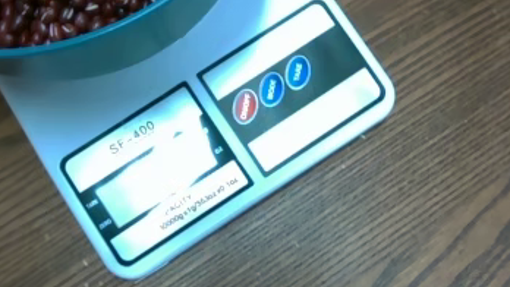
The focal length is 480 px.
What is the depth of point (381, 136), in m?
0.226
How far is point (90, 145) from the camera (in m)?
0.213
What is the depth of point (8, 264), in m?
0.223
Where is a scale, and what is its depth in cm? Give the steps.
Location: (172, 139)
Endpoints: (56, 184), (338, 7)
Apparent size = √((338 - 56)² + (184 - 7)²) = 333 px
Physical size ≈ 15.1 cm
Distance = focal length × physical size / apparent size = 480 × 15.1 / 333 = 21.8 cm
